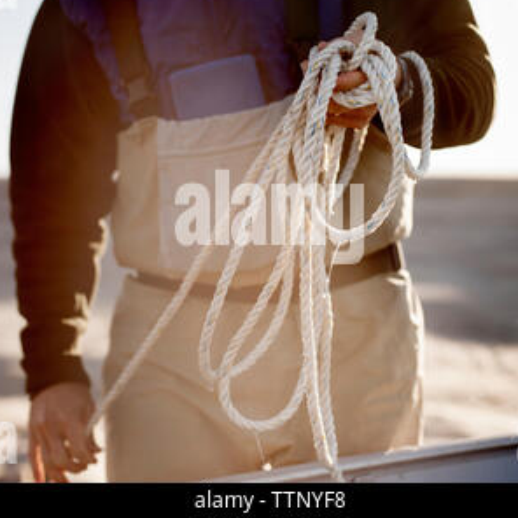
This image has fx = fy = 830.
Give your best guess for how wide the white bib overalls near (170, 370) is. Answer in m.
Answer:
0.52 m
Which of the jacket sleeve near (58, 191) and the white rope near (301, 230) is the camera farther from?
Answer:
the jacket sleeve
